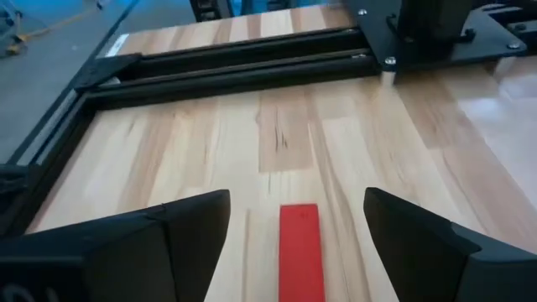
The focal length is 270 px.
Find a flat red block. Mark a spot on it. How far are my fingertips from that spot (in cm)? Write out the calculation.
Where the fingertips would meet: pixel (296, 201), depth ≈ 11.0 cm
Flat red block: pixel (299, 251), depth ≈ 15.7 cm
Forward = object depth − fingertip depth = 15.7 − 11.0 = 4.7 cm
Right of the fingertips ≈ 0.7 cm
Down from the fingertips ≈ 3.7 cm
Distance = √(forward² + right² + down²) = √(4.7² + 0.7² + 3.7²) = 6.0 cm
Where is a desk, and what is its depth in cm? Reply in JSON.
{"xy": [193, 151], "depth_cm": 23.7}
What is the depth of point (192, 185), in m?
0.214
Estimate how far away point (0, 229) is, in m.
0.195
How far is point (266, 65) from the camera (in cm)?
27.4
